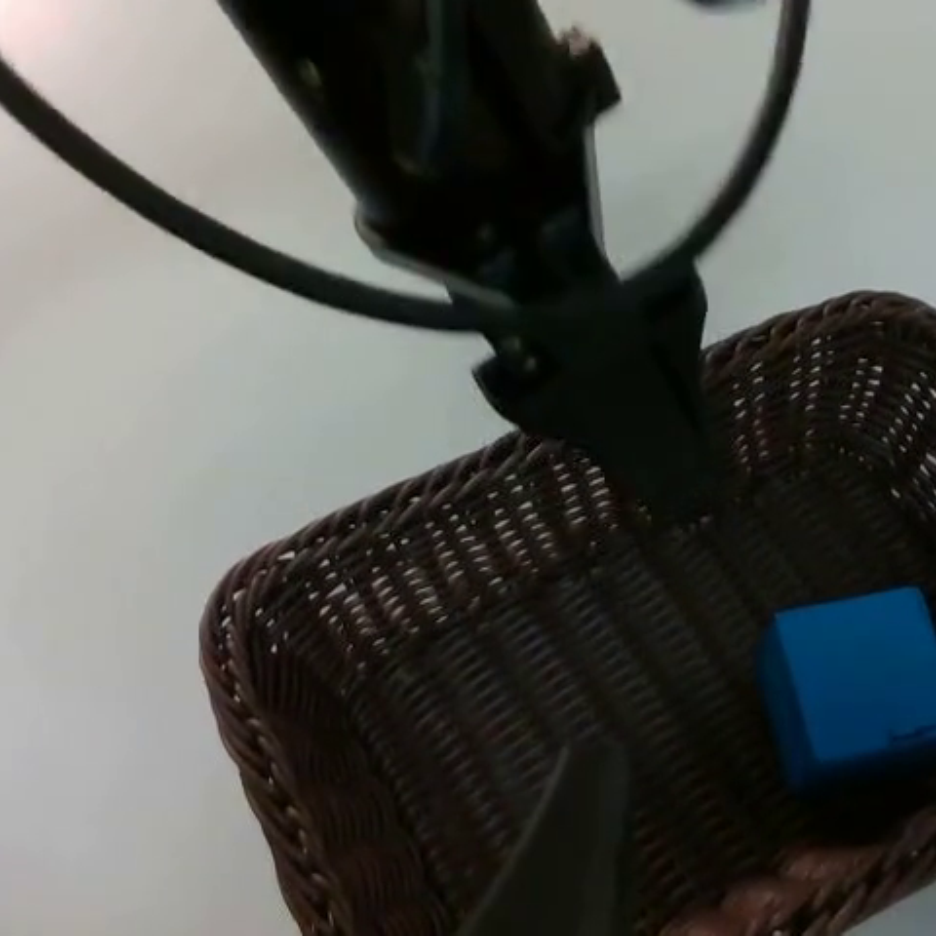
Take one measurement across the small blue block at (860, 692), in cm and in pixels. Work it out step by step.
Real size ≈ 5.5 cm
Edges: (836, 601), (881, 771)
Size in the image = √((881 - 836)² + (771 - 601)²) = 176 px
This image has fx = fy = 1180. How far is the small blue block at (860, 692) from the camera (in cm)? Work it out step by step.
Depth = focal length · real size / size in the image = 1180 · 5.5 / 176 = 36.9 cm
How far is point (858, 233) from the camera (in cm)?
55.9
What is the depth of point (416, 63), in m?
0.246
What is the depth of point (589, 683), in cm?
43.5
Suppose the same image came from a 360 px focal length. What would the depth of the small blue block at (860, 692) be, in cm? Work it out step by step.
Depth = focal length · real size / size in the image = 360 · 5.5 / 176 = 11.2 cm
